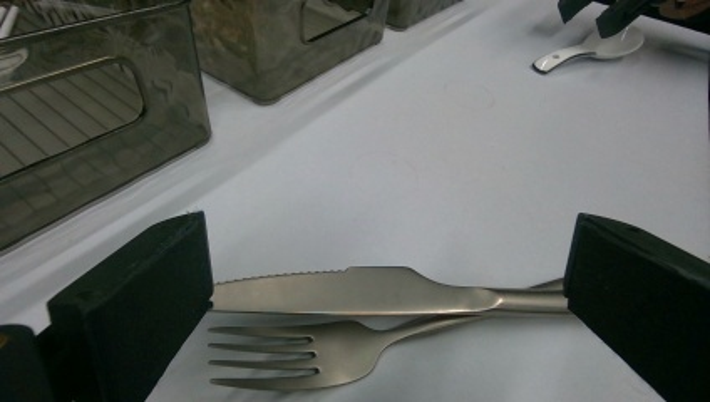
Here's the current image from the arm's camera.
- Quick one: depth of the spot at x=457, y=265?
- Approx. 6.9 inches
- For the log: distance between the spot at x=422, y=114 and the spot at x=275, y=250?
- Approx. 5.8 inches
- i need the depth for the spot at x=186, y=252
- Approx. 3.1 inches
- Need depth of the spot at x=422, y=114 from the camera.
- Approx. 10.1 inches
